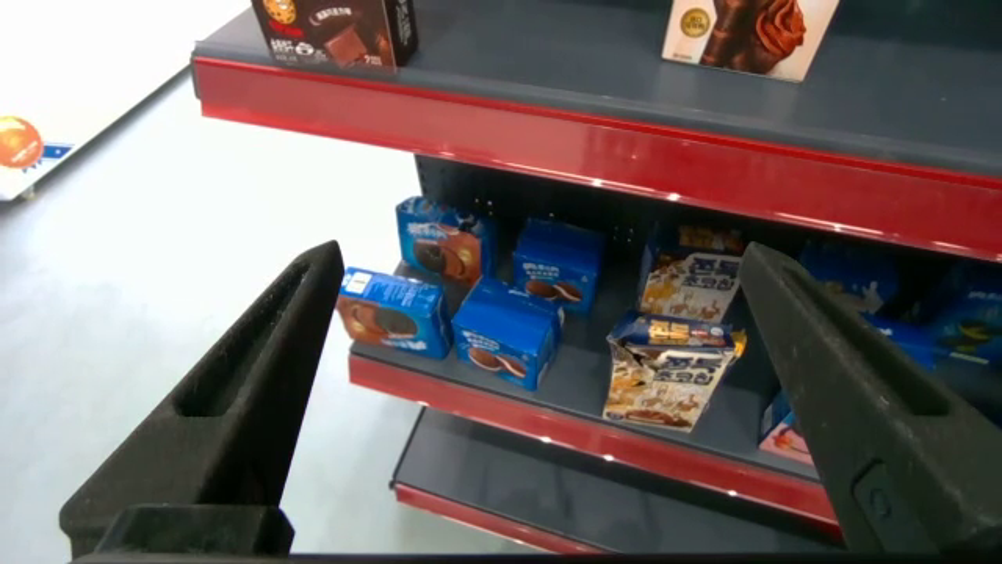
What's the minimum gripper opening that fits around the snack box at [446, 235]? A rough figure will do.
=> 97 mm.
Where along the depth axis is the blue box at [558, 253], counting from the camera? A rough figure will do.
=> 660 mm.
If I'm looking through this camera, how far away is the snack box at [446, 235]? A rough figure will do.
=> 681 mm.
